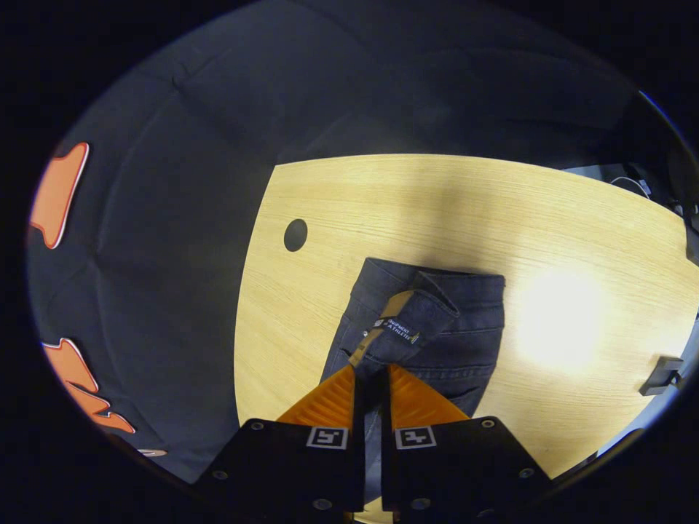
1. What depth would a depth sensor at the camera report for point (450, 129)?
60.9 centimeters.
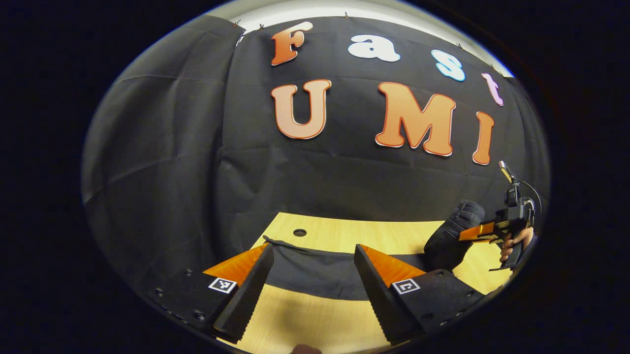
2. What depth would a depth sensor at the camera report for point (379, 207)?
62.7 centimeters.
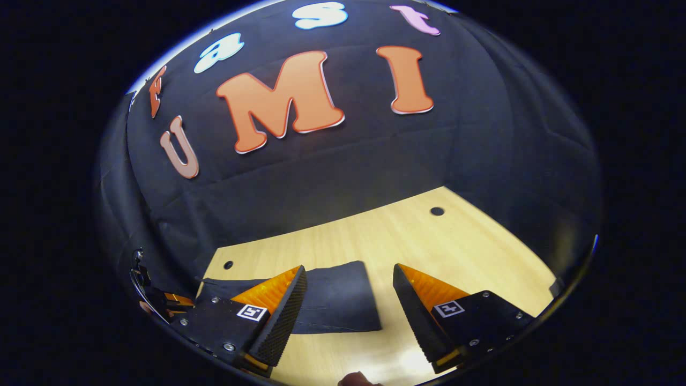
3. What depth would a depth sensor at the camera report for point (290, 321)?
8.8 centimeters.
